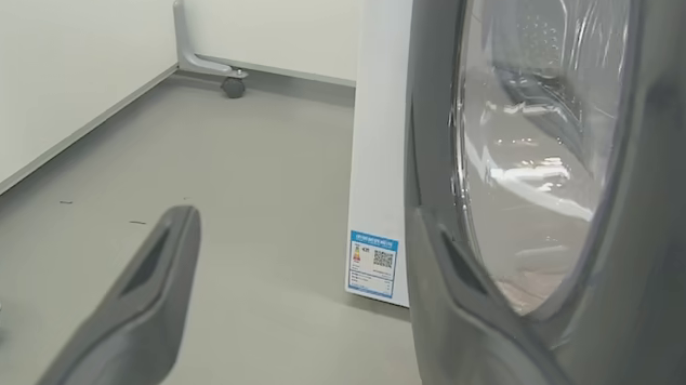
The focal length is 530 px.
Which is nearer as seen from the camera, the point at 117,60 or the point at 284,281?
the point at 284,281

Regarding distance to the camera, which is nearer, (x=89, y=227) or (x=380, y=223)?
(x=380, y=223)

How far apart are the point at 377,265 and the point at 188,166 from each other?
53.1cm

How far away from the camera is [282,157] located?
111.1 cm

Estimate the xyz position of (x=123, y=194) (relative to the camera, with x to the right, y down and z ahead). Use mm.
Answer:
(-412, 5, 973)

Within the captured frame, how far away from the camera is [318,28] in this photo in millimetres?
1185

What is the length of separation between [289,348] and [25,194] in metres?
0.62

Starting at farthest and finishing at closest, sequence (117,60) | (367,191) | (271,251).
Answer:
(117,60) > (271,251) > (367,191)

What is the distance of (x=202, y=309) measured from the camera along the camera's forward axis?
29.30 inches

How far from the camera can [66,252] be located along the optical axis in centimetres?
82.4

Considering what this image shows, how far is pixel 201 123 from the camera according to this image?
1.23 meters

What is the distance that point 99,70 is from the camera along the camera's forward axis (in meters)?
1.04

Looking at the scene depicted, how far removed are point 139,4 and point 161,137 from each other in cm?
29.5

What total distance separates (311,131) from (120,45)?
1.493 feet

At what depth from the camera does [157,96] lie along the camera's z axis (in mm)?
1338

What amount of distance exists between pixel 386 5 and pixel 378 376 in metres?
0.44

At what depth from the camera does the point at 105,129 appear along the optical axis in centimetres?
118.4

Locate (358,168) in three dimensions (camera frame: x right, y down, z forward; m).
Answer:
(0.019, -0.028, 0.635)

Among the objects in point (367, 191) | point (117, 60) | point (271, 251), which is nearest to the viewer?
point (367, 191)

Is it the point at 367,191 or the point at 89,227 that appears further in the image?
the point at 89,227

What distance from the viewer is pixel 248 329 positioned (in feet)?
2.36

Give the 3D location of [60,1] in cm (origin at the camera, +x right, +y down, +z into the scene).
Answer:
(-50.7, -34.3, 90.3)

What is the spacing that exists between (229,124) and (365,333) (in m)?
0.68
